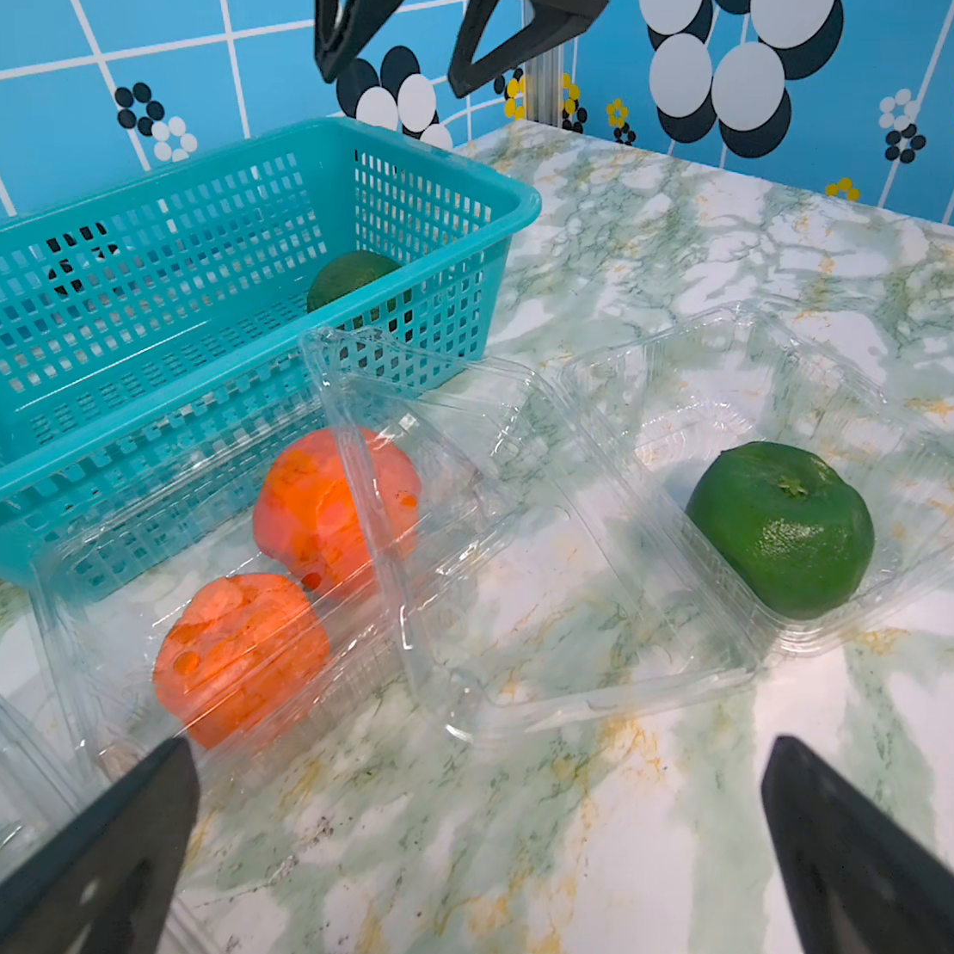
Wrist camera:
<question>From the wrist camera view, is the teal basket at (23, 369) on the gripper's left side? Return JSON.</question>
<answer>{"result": true}</answer>
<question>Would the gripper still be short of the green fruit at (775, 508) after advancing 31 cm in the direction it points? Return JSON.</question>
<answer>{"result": false}</answer>
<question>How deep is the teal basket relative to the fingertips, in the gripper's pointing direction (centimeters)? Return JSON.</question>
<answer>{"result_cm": 32.0}</answer>
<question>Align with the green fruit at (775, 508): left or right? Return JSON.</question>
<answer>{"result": "right"}</answer>
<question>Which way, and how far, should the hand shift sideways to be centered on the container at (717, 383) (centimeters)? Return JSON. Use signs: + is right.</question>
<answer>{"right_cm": 16.3}</answer>
